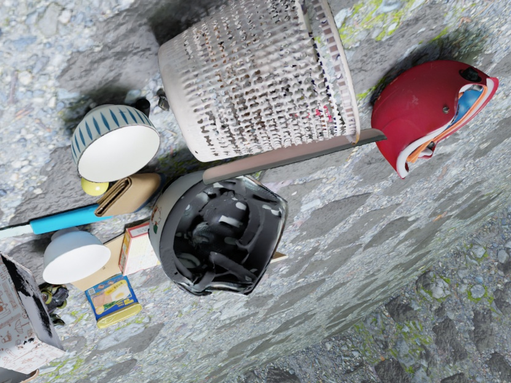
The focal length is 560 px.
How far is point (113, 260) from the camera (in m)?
1.12
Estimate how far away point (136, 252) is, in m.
1.09
